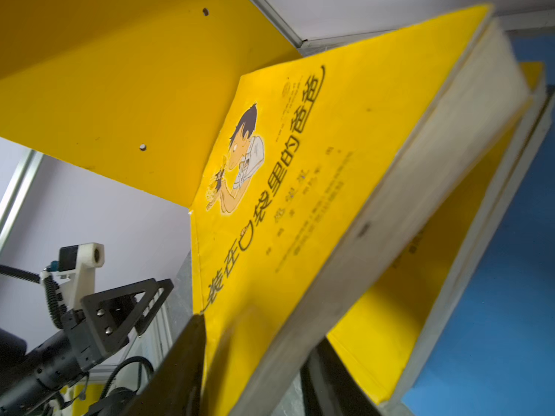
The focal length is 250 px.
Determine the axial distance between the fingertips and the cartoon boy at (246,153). Approx. 0.089 m.
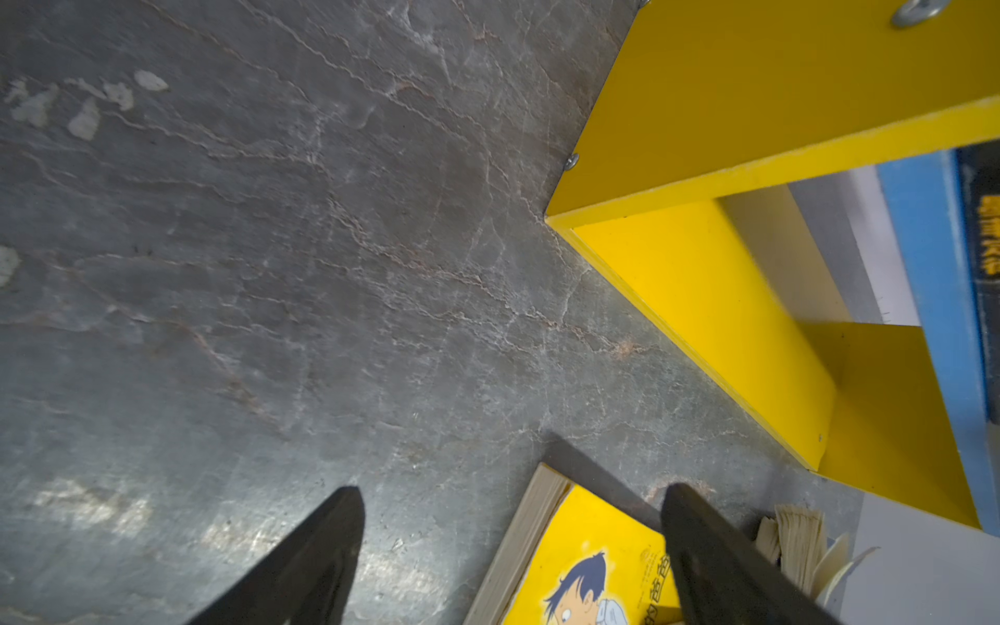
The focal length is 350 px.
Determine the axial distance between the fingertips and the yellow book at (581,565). Approx. 0.059 m.
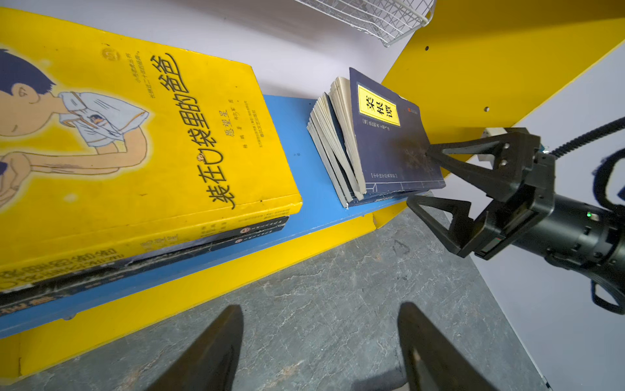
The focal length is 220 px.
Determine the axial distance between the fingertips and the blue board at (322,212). Approx. 0.151 m.
